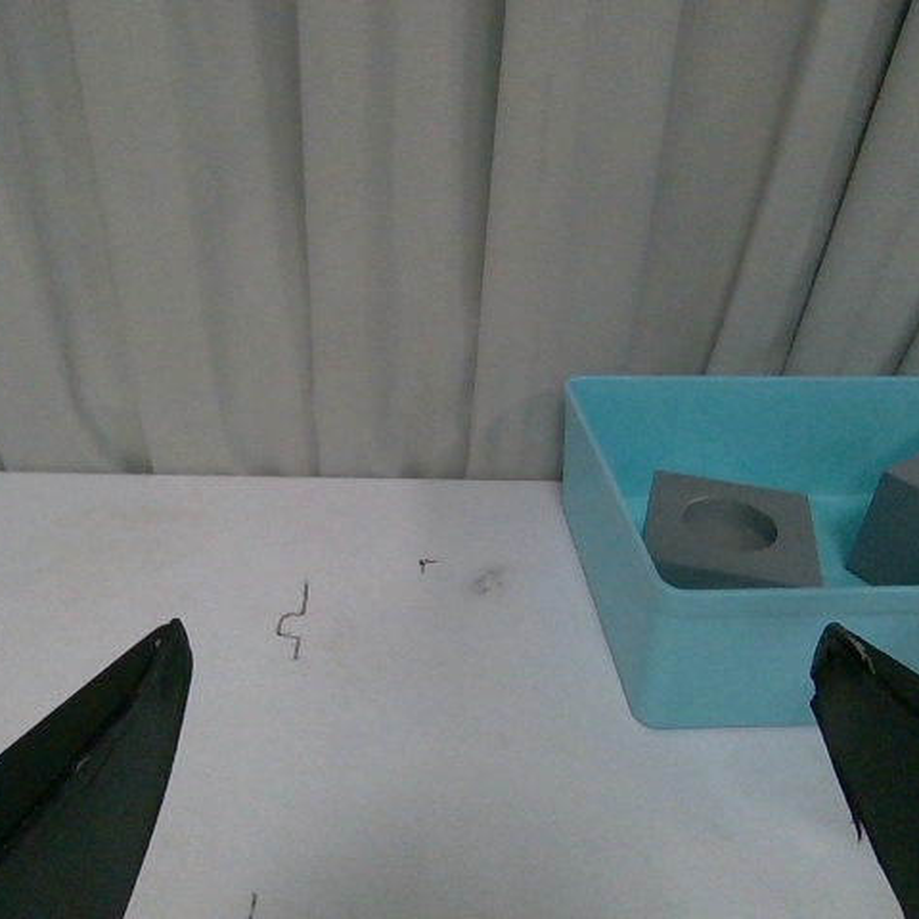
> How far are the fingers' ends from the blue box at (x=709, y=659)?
12.4 inches
